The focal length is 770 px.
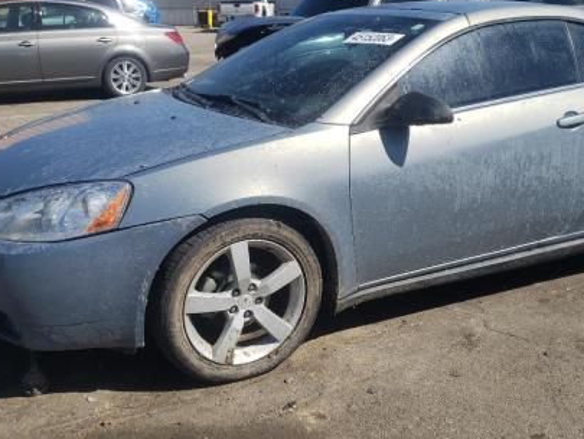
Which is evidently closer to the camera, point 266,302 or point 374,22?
point 266,302

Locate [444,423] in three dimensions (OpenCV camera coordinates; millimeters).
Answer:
(577, 769, 2899)

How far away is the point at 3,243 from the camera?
9.56 feet

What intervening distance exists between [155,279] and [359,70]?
1.34m

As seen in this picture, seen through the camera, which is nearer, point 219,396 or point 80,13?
point 219,396

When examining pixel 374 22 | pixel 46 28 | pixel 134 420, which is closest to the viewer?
pixel 134 420

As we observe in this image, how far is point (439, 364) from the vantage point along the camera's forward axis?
11.0 feet

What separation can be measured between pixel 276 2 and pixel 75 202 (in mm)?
47023

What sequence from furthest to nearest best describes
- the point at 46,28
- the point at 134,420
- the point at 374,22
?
the point at 46,28, the point at 374,22, the point at 134,420

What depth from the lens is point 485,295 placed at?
13.4 feet

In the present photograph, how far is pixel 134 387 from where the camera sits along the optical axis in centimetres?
321

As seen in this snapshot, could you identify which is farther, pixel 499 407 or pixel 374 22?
pixel 374 22

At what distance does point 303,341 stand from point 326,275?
348 mm

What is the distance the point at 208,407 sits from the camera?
304 centimetres

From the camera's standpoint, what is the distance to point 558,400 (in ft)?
9.96

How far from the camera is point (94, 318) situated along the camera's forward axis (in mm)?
2948

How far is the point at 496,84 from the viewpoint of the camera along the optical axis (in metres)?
3.66

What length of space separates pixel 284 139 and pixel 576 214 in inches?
65.0

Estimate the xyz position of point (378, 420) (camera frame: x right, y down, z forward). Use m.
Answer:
(0.33, 0.76, 2.93)

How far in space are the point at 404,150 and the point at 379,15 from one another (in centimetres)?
104

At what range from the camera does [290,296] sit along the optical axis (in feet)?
10.8

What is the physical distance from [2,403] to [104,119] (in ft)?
4.57

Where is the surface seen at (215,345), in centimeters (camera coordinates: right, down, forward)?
(-31, 51, 315)
